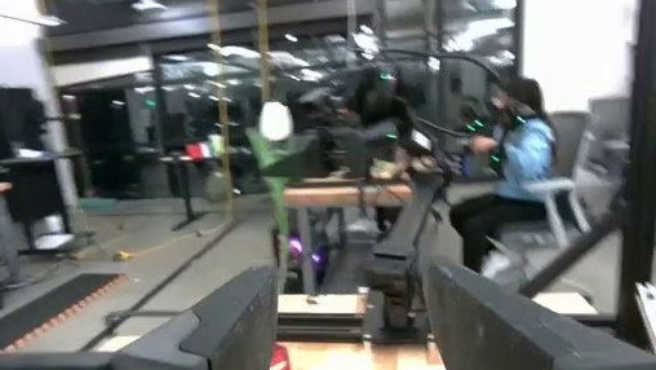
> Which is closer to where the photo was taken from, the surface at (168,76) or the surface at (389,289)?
the surface at (389,289)
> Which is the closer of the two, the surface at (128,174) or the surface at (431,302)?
the surface at (431,302)
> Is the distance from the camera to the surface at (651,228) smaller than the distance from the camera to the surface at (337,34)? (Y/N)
Y
